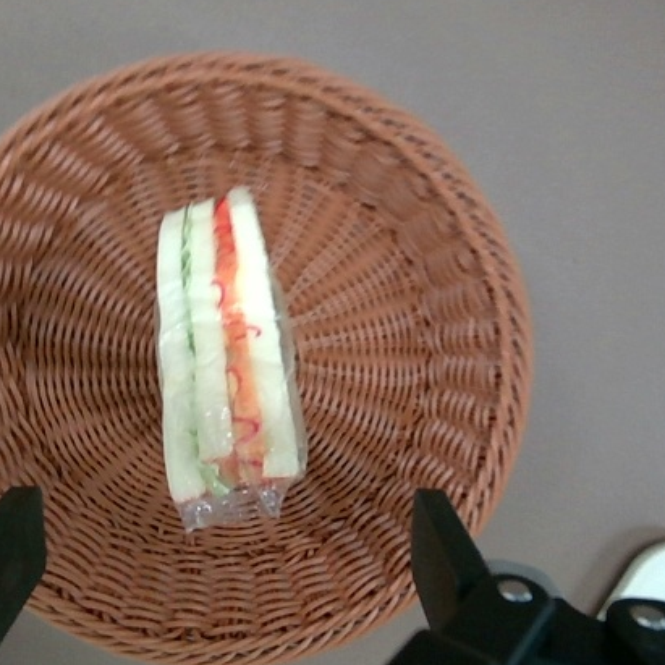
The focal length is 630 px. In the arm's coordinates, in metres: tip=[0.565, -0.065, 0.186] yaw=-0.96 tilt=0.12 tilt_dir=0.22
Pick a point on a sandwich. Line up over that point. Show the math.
Sandwich: at (228, 363)
Where the gripper would land: (236, 437)
Error right in the picture ≈ -0.003 m
Error up in the picture ≈ 0.024 m
Picture right, in the arm's axes = (cos(yaw), sin(yaw)) = (cos(-0.96), sin(-0.96)) = (0.574, -0.819)
Picture up, in the arm's axes = (-sin(yaw), cos(yaw)) = (0.819, 0.574)
Move = error right * picture right + error up * picture up = -0.003 * (0.574, -0.819) + 0.024 * (0.819, 0.574) = (0.018, 0.016) m
Goal = tip + move = (0.565, -0.065) + (0.018, 0.016) = (0.583, -0.049) m
Distance to move = sqrt(0.018^2 + 0.016^2) = 0.024 m
Lined up before moving (within 0.02 m)? 0.024 >= 0.02, so no
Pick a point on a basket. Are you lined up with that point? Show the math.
Basket: at (2, 306)
Where the gripper would land: (236, 437)
Error right in the picture ≈ -0.120 m
Error up in the picture ≈ 0.041 m
Picture right, in the arm's axes = (cos(yaw), sin(yaw)) = (cos(-0.96), sin(-0.96)) = (0.574, -0.819)
Picture up, in the arm's axes = (-sin(yaw), cos(yaw)) = (0.819, 0.574)
Move = error right * picture right + error up * picture up = -0.120 * (0.574, -0.819) + 0.041 * (0.819, 0.574) = (-0.035, 0.122) m
Goal = tip + move = (0.565, -0.065) + (-0.035, 0.122) = (0.530, 0.057) m
Distance to move = sqrt((-0.035)^2 + 0.122^2) = 0.127 m
Lined up (within 0.02 m)? 0.127 >= 0.02, so no
